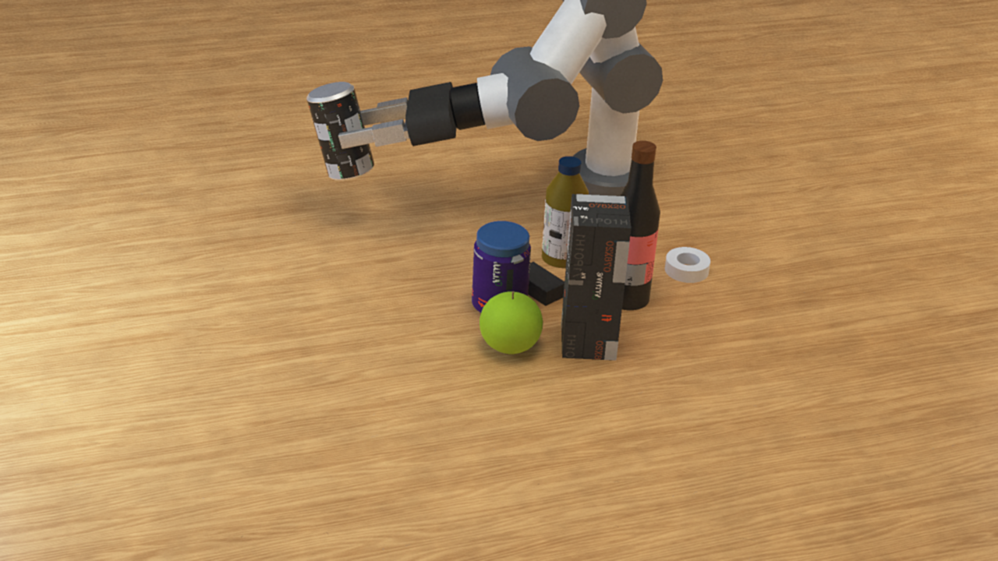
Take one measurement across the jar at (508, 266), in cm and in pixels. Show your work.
Actual span ≈ 7.2 cm
Opposite edges: (473, 265), (529, 268)
Span in pixels = √((529 − 473)² + (268 − 265)²) = 56 px
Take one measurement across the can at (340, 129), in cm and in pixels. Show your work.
Actual span ≈ 13.1 cm
Opposite edges: (328, 84), (353, 178)
Span in pixels = √((353 − 328)² + (178 − 84)²) = 97 px
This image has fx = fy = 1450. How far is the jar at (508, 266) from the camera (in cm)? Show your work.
Depth = focal length × actual span / span in pixels = 1450 × 7.2 / 56 = 186.4 cm
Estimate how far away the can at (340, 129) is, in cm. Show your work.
Depth = focal length × actual span / span in pixels = 1450 × 13.1 / 97 = 195.8 cm
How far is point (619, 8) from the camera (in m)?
1.976
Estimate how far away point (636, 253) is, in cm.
187.5
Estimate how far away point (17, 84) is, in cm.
238.1
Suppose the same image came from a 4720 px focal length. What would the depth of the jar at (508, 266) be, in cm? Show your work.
Depth = focal length × actual span / span in pixels = 4720 × 7.2 / 56 = 606.9 cm
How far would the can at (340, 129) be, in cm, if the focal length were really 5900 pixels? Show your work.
Depth = focal length × actual span / span in pixels = 5900 × 13.1 / 97 = 796.8 cm
